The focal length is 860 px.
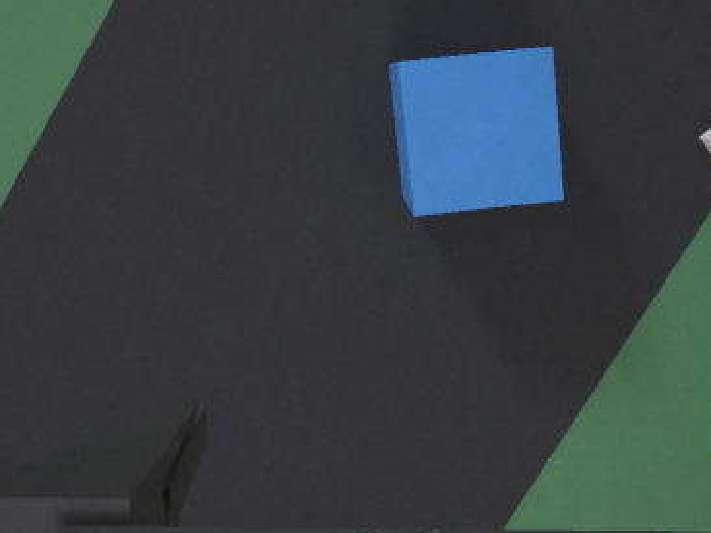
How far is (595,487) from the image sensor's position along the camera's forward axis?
438 mm

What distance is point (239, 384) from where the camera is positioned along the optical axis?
0.42 m

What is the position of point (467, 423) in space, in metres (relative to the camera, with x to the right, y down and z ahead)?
(0.056, 0.078, 0.428)

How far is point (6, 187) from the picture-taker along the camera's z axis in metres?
0.40

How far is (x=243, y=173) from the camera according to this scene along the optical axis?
0.40 m

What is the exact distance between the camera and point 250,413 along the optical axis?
0.42m

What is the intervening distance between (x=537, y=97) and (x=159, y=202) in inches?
7.07

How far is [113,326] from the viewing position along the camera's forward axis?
0.41 m

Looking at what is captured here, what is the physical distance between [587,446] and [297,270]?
17.3 centimetres

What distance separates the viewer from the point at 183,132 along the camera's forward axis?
39.4cm

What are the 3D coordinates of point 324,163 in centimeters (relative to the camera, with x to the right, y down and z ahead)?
(-1.4, -4.8, 39.9)

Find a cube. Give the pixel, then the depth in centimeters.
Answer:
(477, 130), 33.5 centimeters

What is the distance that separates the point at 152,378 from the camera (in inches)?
16.52
